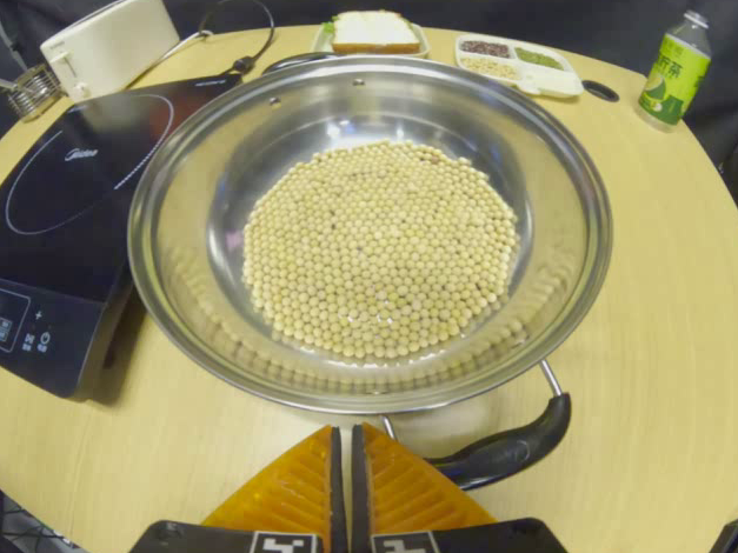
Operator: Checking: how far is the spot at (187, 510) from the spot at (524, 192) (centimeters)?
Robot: 31.6
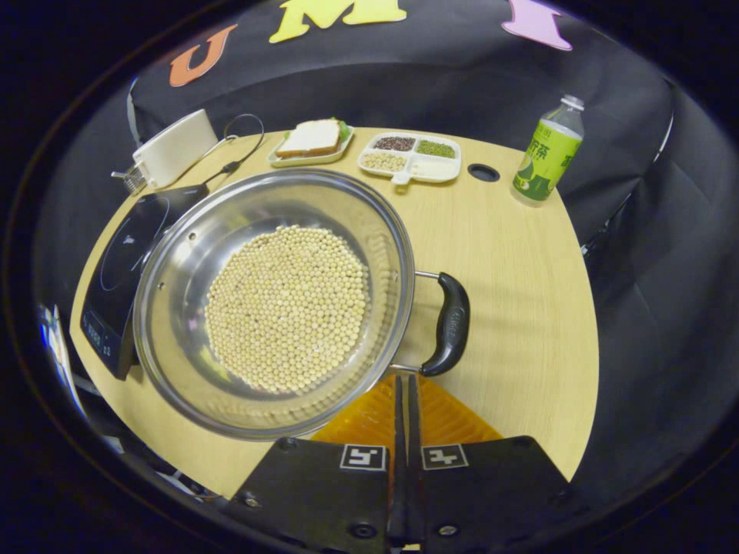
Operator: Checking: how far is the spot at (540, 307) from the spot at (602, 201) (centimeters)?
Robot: 66.2
